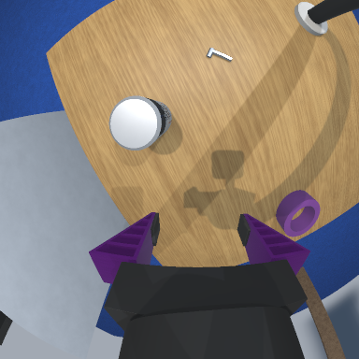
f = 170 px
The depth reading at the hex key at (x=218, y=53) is 22.6 centimeters.
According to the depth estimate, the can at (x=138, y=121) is 17.7 centimeters from the camera.
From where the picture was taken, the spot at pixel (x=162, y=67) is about 24.9 centimeters away.
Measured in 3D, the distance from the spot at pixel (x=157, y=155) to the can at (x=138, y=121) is 14.3 centimeters.
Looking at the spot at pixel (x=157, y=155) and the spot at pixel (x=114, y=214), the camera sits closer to the spot at pixel (x=157, y=155).
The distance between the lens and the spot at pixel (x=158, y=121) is 17.7 centimeters.
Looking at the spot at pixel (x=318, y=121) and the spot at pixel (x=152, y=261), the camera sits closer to the spot at pixel (x=318, y=121).
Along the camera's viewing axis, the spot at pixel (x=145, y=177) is 33.8 centimeters out.
